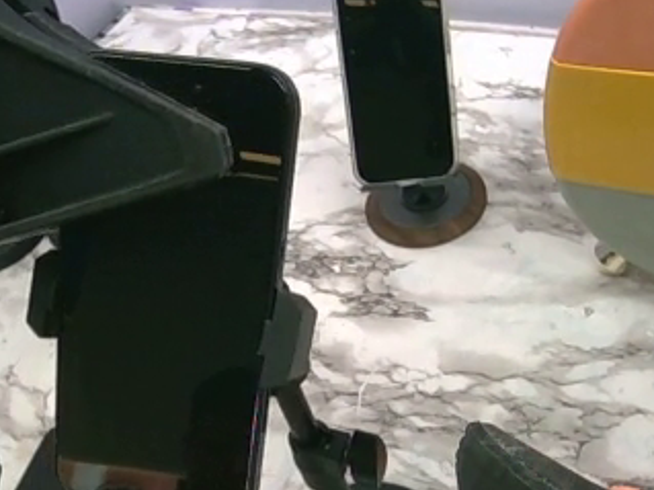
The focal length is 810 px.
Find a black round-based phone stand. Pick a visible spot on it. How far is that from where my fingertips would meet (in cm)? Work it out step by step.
Where the fingertips would meet: at (220, 445), depth ~ 14.9 cm
Black round-based phone stand: at (421, 216), depth ~ 61.5 cm
Forward = object depth - fingertip depth = 61.5 - 14.9 = 46.6 cm
Right of the fingertips ~ 13.5 cm
Down from the fingertips ~ -11.4 cm
Straight-line distance = sqrt(forward**2 + right**2 + down**2) = sqrt(46.6**2 + 13.5**2 + (-11.4)**2) = 49.8 cm
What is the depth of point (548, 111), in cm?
44.9
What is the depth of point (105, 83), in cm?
21.6
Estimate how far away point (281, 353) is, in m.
0.225
